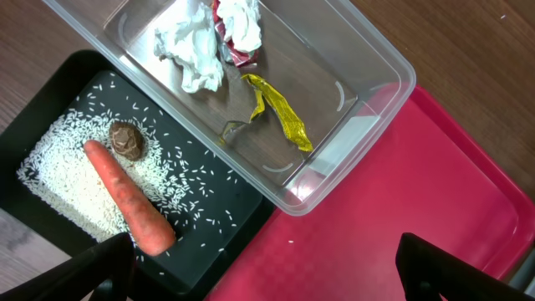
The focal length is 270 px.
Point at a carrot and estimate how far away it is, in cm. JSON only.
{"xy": [153, 233], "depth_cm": 29.1}
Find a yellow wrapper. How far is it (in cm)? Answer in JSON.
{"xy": [266, 93], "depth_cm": 29.7}
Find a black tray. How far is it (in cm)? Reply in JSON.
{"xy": [186, 283], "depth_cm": 33.3}
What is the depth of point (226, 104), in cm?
33.6
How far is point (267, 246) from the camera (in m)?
0.342
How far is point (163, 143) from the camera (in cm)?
32.6
